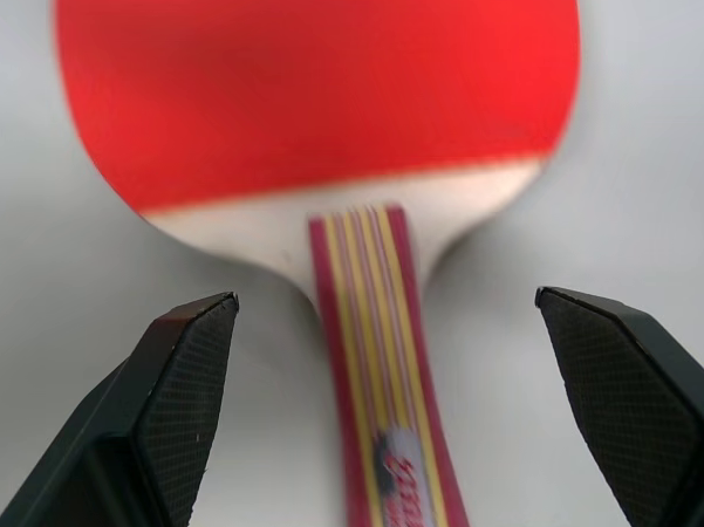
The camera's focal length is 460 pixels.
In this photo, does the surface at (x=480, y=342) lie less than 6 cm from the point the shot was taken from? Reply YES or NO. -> NO.
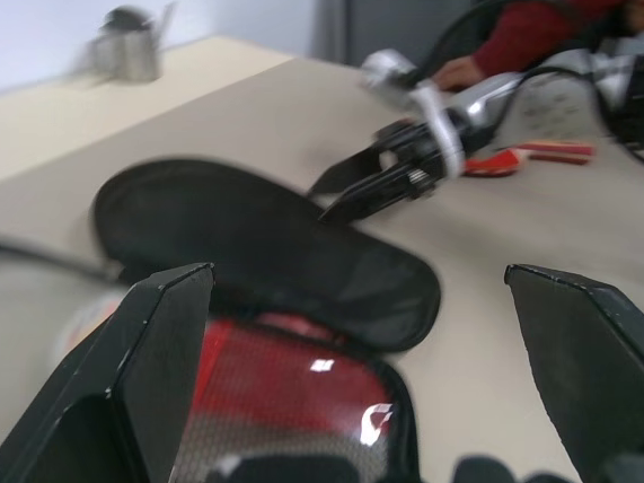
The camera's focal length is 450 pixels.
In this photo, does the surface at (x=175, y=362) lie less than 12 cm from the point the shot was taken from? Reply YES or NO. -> YES.
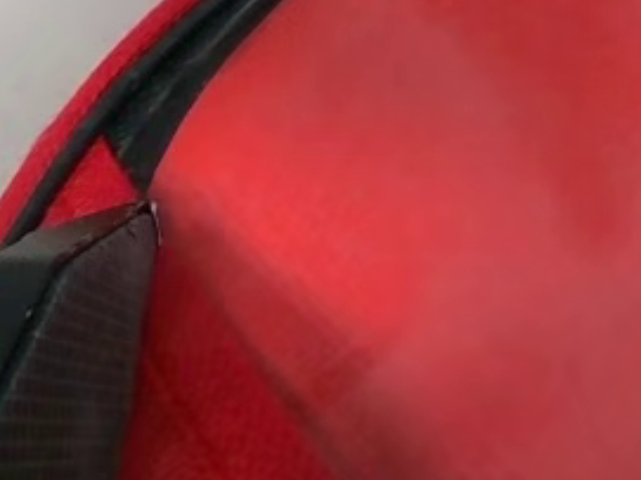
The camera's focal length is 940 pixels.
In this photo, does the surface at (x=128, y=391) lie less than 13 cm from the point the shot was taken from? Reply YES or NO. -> YES.
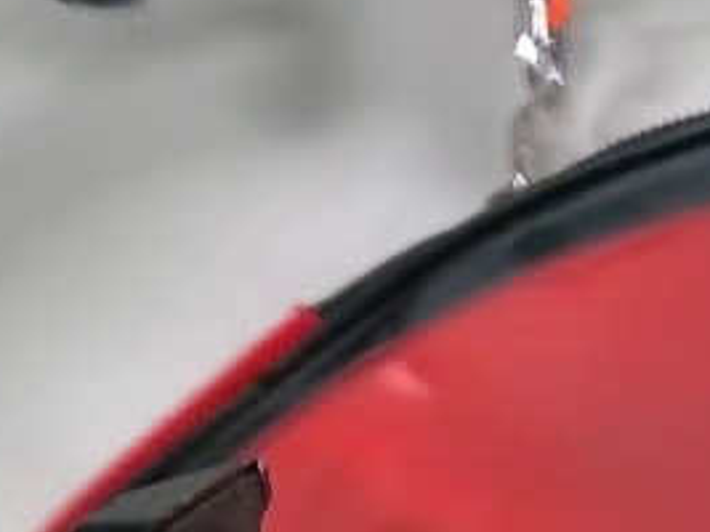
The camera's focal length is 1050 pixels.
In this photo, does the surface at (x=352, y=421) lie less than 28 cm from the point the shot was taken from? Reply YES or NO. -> YES.
